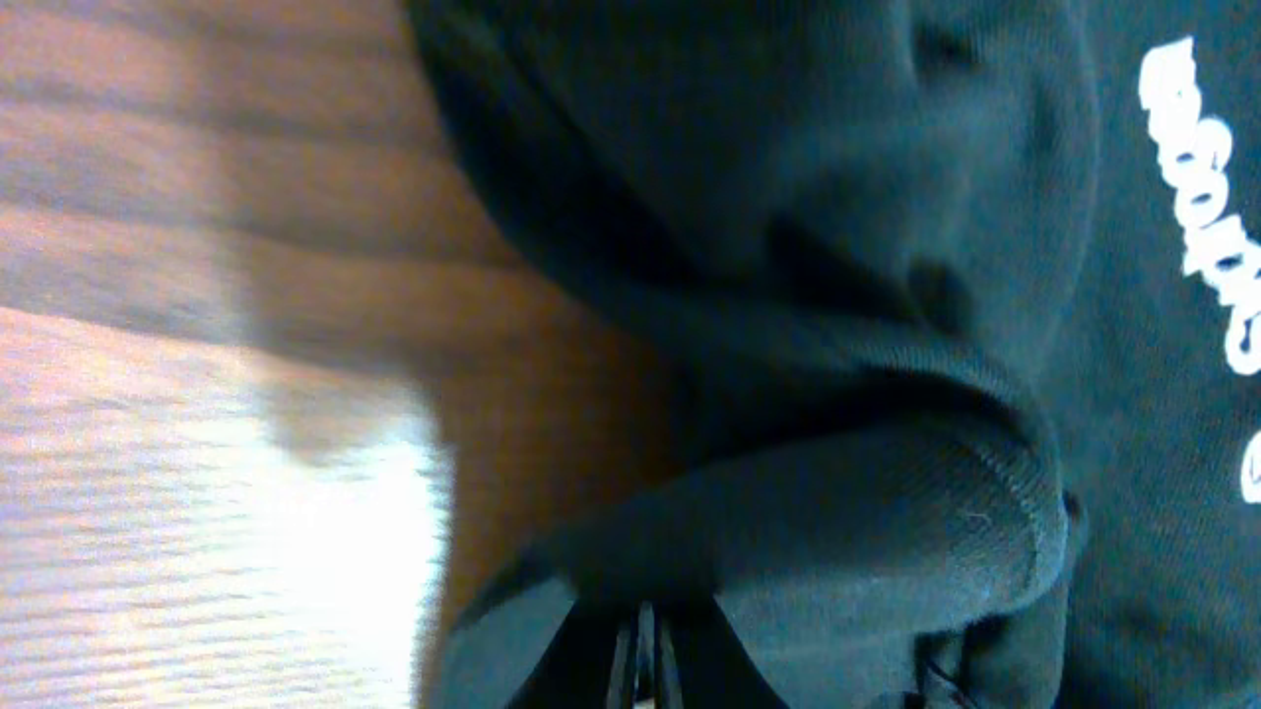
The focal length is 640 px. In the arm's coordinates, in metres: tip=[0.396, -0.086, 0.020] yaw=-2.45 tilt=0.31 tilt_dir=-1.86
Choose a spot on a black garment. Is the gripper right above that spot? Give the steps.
Black garment: at (838, 190)
Spot straight below the gripper: (590, 486)
Error right in the image ≈ 0.039 m
Error up in the image ≈ 0.056 m
Image right, in the arm's axes = (cos(yaw), sin(yaw)) = (cos(-2.45), sin(-2.45)) = (-0.770, -0.638)
Image up, in the arm's axes = (-sin(yaw), cos(yaw)) = (0.638, -0.770)
Move = error right * image right + error up * image up = 0.039 * (-0.770, -0.638) + 0.056 * (0.638, -0.770) = (0.006, -0.068) m
New position = tip + move = (0.396, -0.086) + (0.006, -0.068) = (0.402, -0.154) m
Length of the move = sqrt(0.006^2 + (-0.068)^2) = 0.068 m
Lined up (within 0.02 m)? 0.068 >= 0.02, so no
